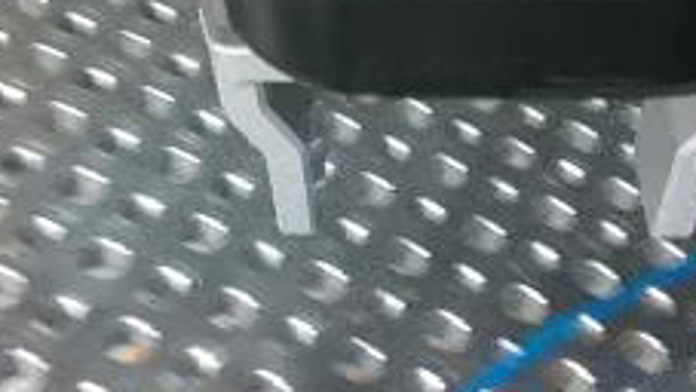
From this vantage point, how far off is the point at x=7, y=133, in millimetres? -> 211 millimetres
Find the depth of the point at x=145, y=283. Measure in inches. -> 7.6 inches
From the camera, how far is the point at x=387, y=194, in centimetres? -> 21.6 centimetres
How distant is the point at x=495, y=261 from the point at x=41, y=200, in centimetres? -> 9.9 centimetres
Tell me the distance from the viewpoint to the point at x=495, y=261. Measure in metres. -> 0.209 metres
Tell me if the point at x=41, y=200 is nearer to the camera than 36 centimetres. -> Yes
